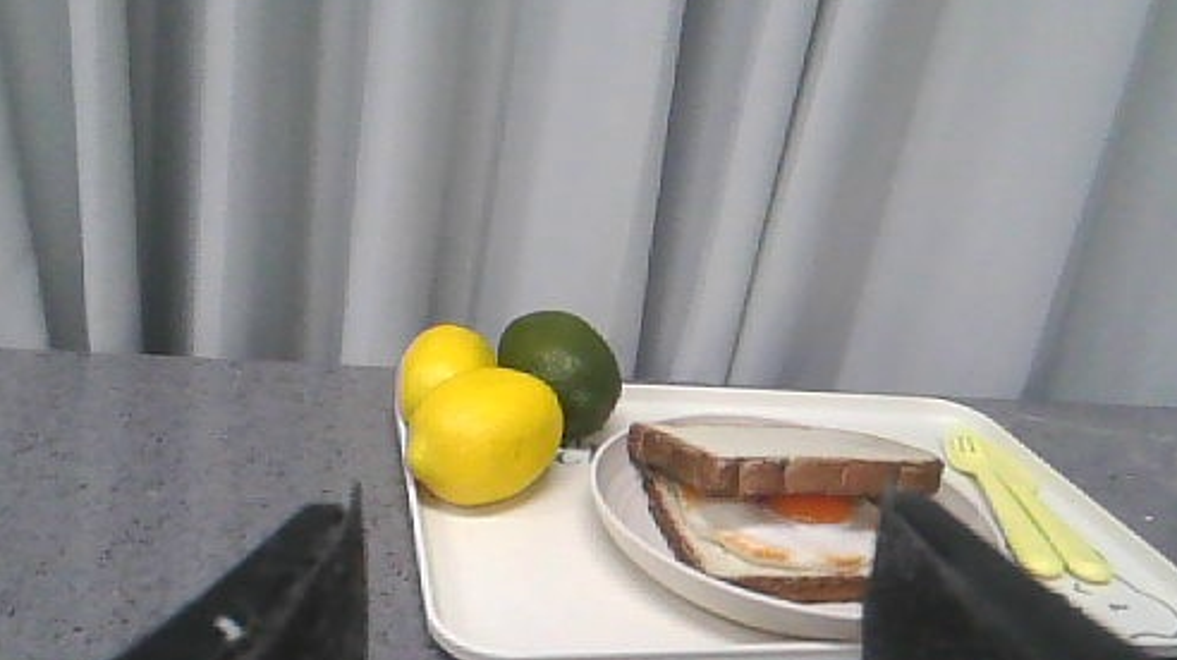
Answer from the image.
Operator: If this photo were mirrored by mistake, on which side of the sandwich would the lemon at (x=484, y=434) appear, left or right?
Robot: right
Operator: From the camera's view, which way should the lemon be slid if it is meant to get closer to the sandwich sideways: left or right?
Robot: right
